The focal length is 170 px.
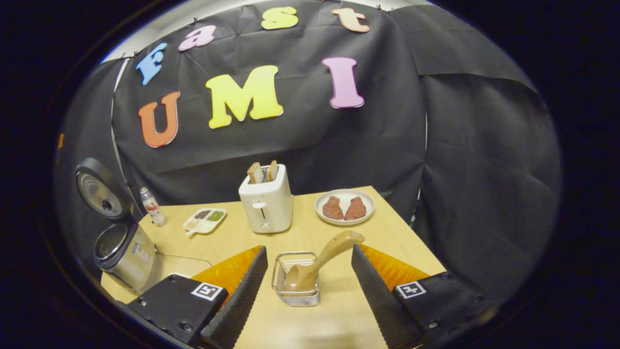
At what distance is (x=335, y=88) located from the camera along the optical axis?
698mm

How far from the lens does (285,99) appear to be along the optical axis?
704 millimetres

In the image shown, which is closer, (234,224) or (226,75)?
(234,224)

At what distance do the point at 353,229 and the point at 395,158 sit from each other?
0.569 m

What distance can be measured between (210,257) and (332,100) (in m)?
0.832

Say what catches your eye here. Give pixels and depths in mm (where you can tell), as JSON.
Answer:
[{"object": "desk", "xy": [305, 326]}, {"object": "plate", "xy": [345, 206], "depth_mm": 570}, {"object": "wooden spoon", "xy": [321, 260], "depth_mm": 213}, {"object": "chopstick holder", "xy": [307, 299], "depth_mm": 220}, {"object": "toaster", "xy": [266, 199], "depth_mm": 435}]

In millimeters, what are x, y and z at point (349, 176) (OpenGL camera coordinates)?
(195, -11, -839)

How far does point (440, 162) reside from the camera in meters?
0.709

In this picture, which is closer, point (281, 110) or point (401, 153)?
point (281, 110)

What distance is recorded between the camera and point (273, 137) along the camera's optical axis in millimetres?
743

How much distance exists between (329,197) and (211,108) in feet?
2.338

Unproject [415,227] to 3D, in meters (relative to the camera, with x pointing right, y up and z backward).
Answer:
(0.711, -0.389, -0.938)

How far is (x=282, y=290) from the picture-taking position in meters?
0.221

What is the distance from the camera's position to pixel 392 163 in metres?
0.837

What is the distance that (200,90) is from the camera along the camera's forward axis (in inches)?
24.41

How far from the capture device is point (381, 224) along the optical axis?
457 millimetres

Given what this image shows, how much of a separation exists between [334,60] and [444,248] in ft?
4.233

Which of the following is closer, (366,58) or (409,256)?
(409,256)
